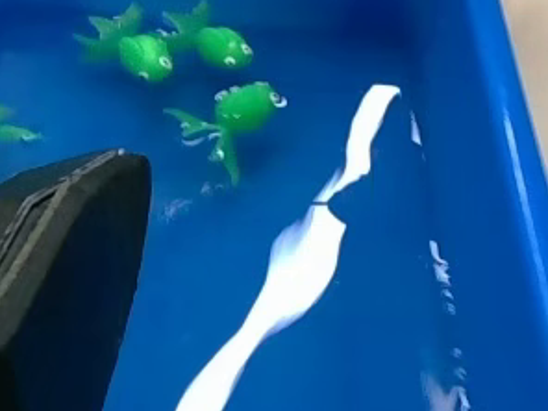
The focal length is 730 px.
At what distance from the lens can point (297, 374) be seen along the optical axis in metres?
0.196

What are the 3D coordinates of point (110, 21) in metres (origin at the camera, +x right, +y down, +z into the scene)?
(-0.059, -0.066, 0.264)

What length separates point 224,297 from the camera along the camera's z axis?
0.209m

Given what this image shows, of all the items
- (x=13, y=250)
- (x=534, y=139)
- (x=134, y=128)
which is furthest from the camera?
(x=134, y=128)

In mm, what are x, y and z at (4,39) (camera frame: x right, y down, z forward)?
(-95, -59, 264)

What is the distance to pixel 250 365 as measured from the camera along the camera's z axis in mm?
197

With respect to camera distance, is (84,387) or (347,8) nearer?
(84,387)

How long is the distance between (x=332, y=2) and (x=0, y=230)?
213mm

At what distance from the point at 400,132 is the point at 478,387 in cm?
10.5

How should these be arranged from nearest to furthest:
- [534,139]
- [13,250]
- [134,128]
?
[13,250], [534,139], [134,128]

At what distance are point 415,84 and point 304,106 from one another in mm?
43

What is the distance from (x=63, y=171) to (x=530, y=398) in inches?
4.28

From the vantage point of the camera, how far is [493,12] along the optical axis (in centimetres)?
20.1

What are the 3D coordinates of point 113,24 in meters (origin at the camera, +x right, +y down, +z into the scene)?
(-0.057, -0.065, 0.262)

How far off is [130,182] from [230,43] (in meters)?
0.168

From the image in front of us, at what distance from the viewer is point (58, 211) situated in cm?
7.2

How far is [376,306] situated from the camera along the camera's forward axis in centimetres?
21.0

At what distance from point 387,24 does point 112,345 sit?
0.210 m

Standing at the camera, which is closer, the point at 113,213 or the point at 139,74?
the point at 113,213

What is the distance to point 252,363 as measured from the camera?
197 mm

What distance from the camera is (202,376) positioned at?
0.638 feet

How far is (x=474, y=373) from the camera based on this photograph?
0.180 m
